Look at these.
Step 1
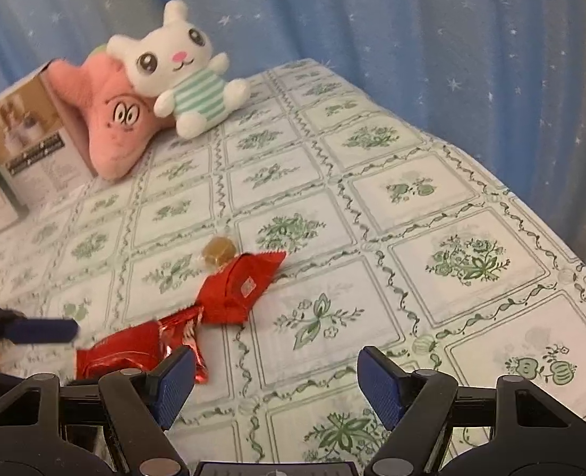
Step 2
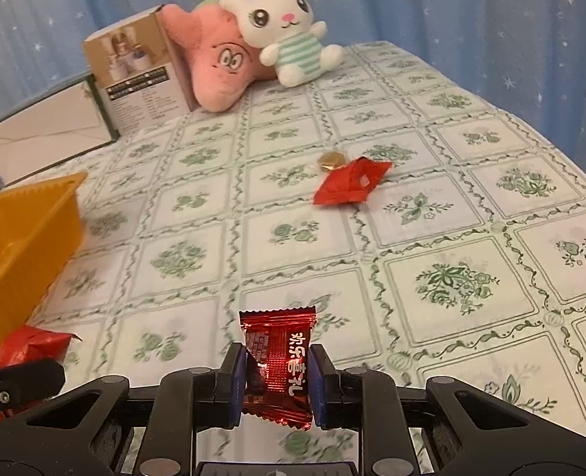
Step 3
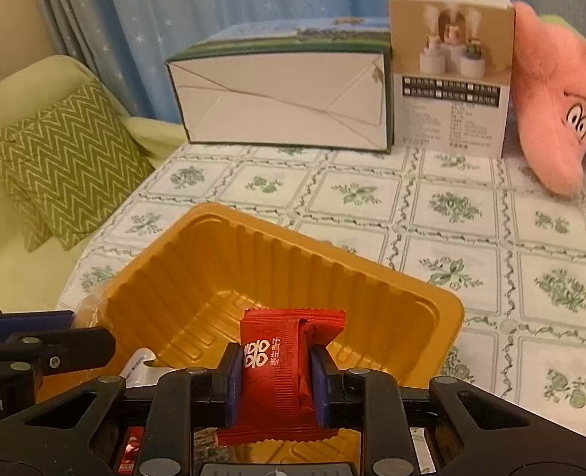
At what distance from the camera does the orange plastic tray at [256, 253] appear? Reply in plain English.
Approximately 290 millimetres.
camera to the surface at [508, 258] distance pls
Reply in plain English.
Its depth is about 307 millimetres.
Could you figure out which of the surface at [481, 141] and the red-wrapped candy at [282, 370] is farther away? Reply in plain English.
That would be the surface at [481, 141].
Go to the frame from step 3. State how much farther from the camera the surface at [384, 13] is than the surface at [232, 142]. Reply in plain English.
Close to 167 millimetres.
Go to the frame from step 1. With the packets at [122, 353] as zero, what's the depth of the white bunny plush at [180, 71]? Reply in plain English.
The white bunny plush at [180, 71] sits 246 millimetres further back.
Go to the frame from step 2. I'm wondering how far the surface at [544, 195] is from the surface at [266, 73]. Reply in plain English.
About 488 millimetres.
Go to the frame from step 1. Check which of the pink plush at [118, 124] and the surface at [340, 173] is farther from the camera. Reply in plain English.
The more distant is the pink plush at [118, 124].
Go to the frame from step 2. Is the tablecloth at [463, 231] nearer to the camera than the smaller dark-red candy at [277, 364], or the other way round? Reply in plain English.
The smaller dark-red candy, by the look of it.
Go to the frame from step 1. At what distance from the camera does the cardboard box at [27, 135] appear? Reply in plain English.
About 467 millimetres from the camera.
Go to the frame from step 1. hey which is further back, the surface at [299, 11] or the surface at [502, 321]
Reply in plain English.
The more distant is the surface at [299, 11].
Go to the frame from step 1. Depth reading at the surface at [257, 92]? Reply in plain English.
Roughly 586 millimetres.
